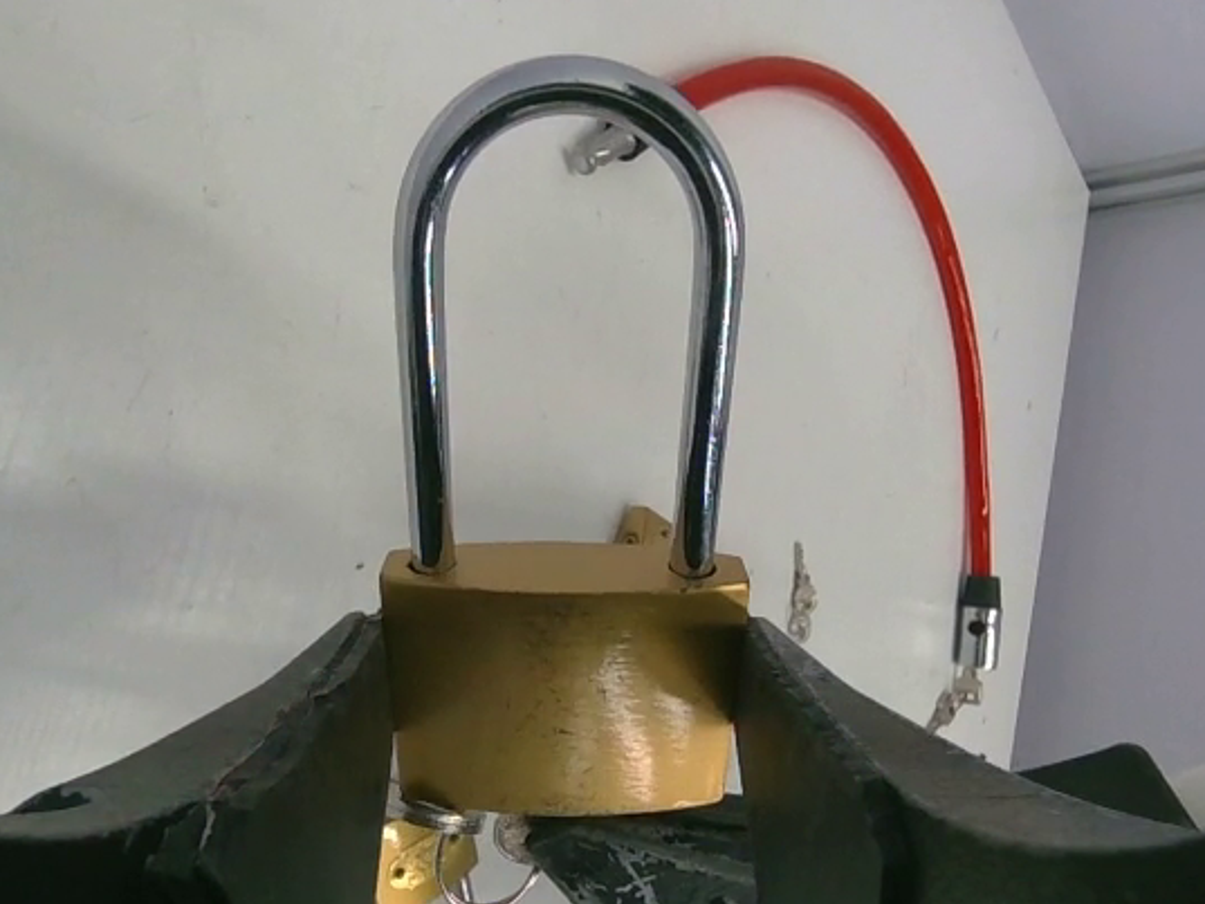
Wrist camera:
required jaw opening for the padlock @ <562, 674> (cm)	4
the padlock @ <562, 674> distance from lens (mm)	136
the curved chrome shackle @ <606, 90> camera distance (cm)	10
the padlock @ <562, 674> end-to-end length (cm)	11
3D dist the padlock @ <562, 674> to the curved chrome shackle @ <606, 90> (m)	0.08
